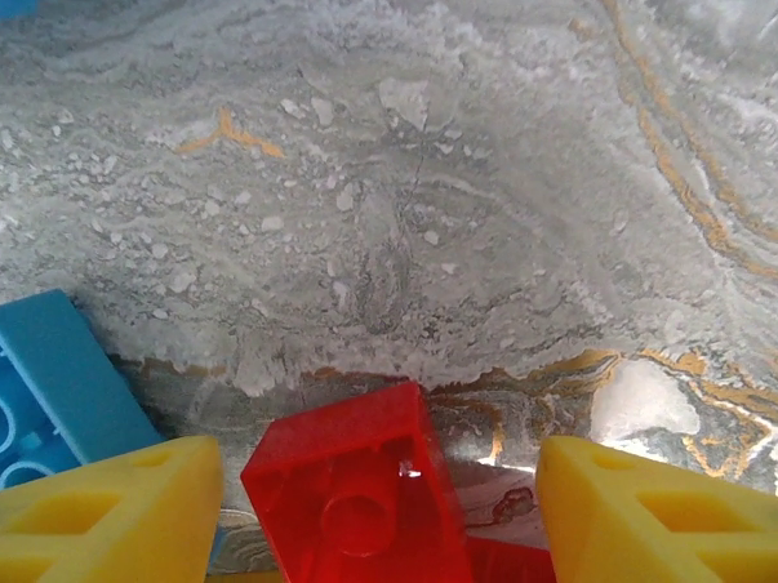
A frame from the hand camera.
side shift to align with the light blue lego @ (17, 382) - 64 mm to the left
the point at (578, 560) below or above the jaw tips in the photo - below
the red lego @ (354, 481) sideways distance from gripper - 4 mm to the left
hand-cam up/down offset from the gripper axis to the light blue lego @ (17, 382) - 16 mm up
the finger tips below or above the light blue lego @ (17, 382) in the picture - below
